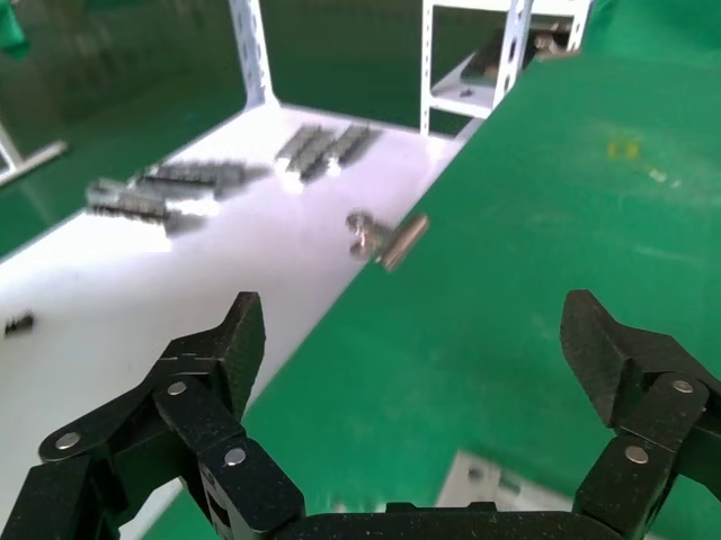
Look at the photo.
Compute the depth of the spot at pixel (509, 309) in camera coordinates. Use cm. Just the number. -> 31.8
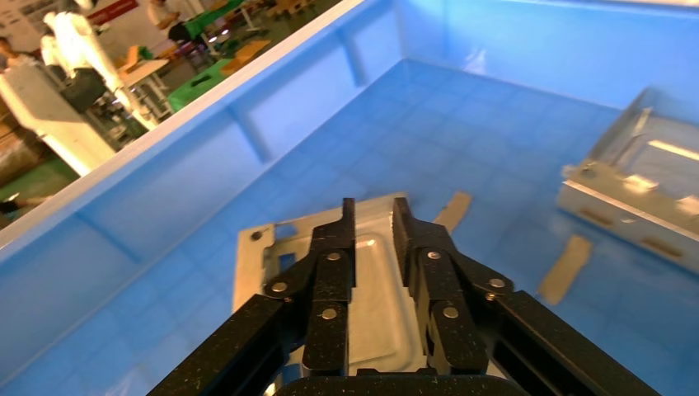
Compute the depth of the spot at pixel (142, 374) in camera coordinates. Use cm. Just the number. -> 19.8
